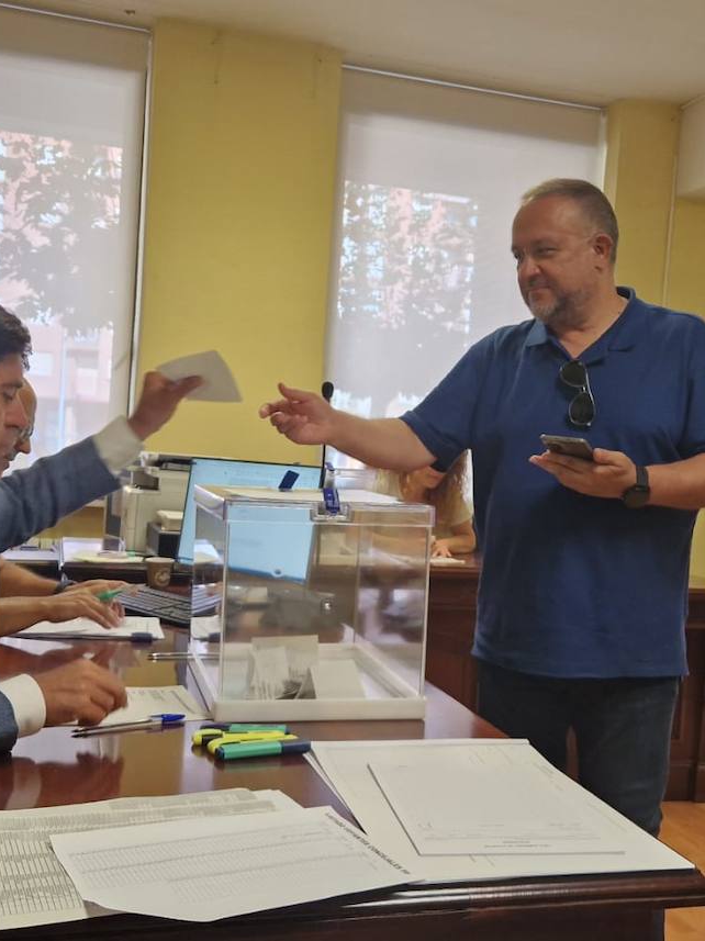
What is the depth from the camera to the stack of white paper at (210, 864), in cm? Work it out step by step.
Edges: (72, 885), (379, 850)
Real size across the view ≈ 27.7 cm
Size in the image = √((379 - 72)² + (885 - 850)²) = 309 px
Focal length ≈ 970 px
Distance from the camera = focal length · real size / size in the image = 970 · 27.7 / 309 = 87.0 cm
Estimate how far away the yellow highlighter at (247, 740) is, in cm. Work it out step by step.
Edges: (207, 750), (297, 736)
Real size across the view ≈ 11.4 cm
Size in the image = √((297 - 207)² + (750 - 736)²) = 91 px
Distance from the camera = focal length · real size / size in the image = 970 · 11.4 / 91 = 121.5 cm
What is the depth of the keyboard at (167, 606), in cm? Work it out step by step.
Edges: (119, 596), (215, 617)
Real size across the view ≈ 22.0 cm
Size in the image = √((215 - 119)² + (617 - 596)²) = 98 px
Distance from the camera = focal length · real size / size in the image = 970 · 22.0 / 98 = 217.8 cm
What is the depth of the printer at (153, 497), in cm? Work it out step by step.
Edges: (191, 457), (123, 548)
Real size across the view ≈ 38.5 cm
Size in the image = √((191 - 123)² + (548 - 457)²) = 114 px
Distance from the camera = focal length · real size / size in the image = 970 · 38.5 / 114 = 327.6 cm
